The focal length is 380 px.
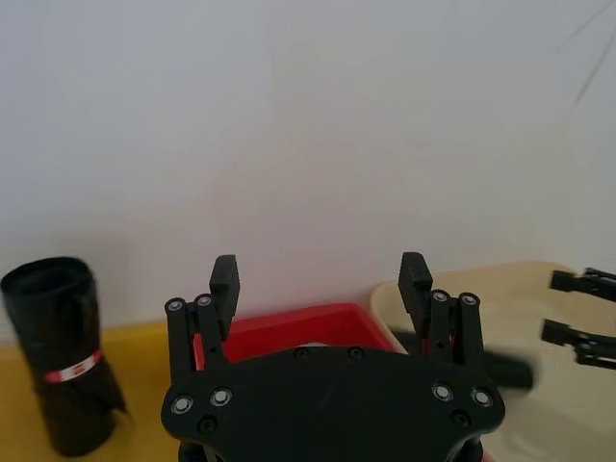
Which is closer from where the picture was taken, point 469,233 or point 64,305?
point 64,305

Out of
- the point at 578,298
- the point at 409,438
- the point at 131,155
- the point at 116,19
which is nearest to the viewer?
the point at 409,438

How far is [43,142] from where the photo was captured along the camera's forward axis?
23.8 cm

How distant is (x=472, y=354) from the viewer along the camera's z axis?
134mm

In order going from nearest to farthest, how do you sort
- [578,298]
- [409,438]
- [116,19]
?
1. [409,438]
2. [116,19]
3. [578,298]

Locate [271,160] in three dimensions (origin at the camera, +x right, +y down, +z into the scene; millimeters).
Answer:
(-29, -59, 314)

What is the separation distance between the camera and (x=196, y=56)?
25.6 cm

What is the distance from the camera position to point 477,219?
0.465 meters

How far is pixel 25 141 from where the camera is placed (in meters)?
0.234

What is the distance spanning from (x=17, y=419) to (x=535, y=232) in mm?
619

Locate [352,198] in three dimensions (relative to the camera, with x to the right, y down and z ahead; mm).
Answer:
(44, -32, 369)

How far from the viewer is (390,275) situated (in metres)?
0.444

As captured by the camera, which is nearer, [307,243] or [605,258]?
[307,243]

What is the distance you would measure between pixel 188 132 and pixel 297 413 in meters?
0.229

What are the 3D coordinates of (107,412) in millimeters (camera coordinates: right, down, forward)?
(-163, 147, 306)

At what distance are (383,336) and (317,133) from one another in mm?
219

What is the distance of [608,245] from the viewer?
1.937 feet

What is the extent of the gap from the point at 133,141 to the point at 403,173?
0.250 m

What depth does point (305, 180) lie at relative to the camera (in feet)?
1.103

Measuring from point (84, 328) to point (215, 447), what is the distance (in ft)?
0.682

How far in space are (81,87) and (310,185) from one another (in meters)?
0.186

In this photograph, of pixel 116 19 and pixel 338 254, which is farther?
pixel 338 254

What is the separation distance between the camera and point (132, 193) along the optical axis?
27.6cm
